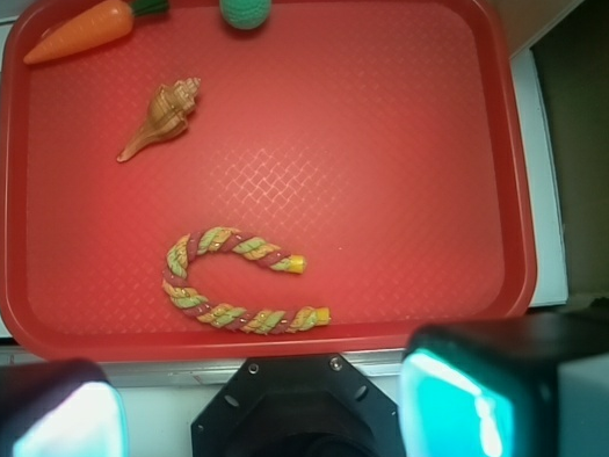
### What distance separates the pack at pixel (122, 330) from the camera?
no pack in this image

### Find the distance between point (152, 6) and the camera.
28.3 centimeters

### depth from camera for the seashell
26.2 centimeters

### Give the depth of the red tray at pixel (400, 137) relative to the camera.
30.5 centimeters

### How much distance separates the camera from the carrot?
27.2 centimeters

